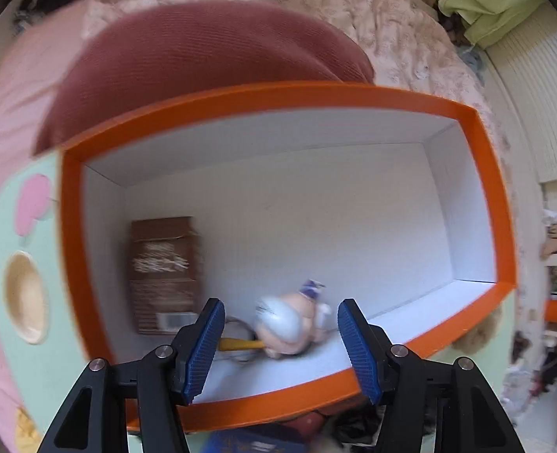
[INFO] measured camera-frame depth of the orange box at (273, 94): 90 mm
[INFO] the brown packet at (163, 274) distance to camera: 111 mm
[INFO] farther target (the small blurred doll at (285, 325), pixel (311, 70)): pixel (311, 70)
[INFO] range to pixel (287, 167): 147 mm
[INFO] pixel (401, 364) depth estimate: 60 mm
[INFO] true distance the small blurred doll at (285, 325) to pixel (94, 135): 124 mm
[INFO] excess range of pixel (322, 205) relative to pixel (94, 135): 75 mm
